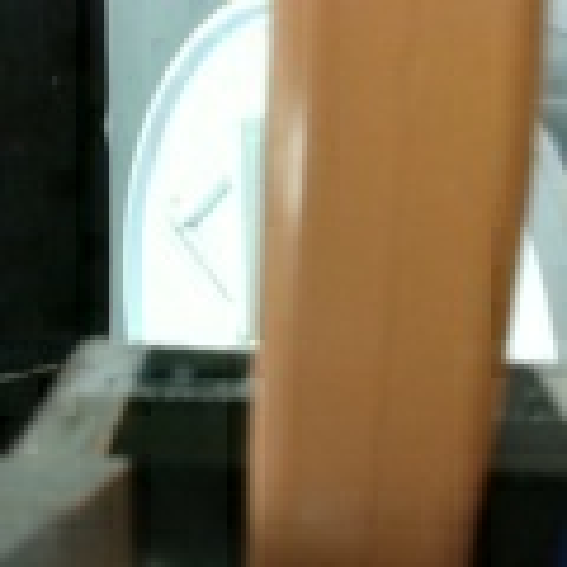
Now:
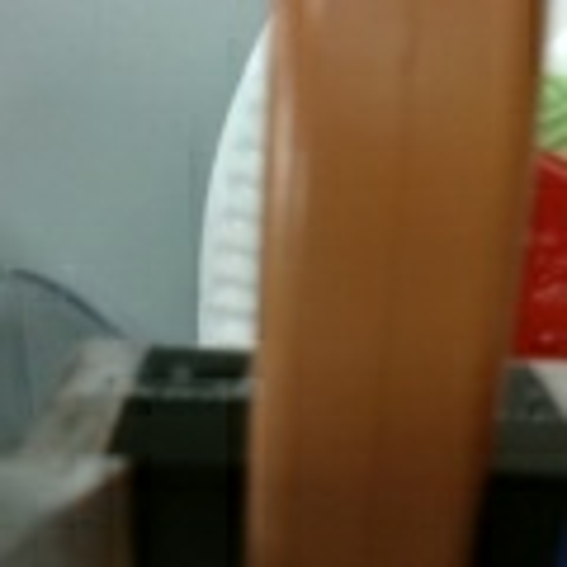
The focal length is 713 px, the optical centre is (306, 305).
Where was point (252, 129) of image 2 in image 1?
out of view
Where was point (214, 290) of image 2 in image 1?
out of view
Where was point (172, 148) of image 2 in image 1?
out of view
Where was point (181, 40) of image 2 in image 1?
out of view
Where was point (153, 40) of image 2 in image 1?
out of view
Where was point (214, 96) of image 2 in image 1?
out of view
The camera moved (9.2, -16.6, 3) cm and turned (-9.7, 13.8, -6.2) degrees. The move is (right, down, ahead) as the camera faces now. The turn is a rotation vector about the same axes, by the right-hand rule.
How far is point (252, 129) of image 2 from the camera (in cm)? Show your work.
Same point in image 1: out of view, so can't triangulate
Depth by eye ≈ 16.9 cm
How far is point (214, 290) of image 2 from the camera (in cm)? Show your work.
Same point in image 1: out of view, so can't triangulate
Depth by eye ≈ 18.6 cm
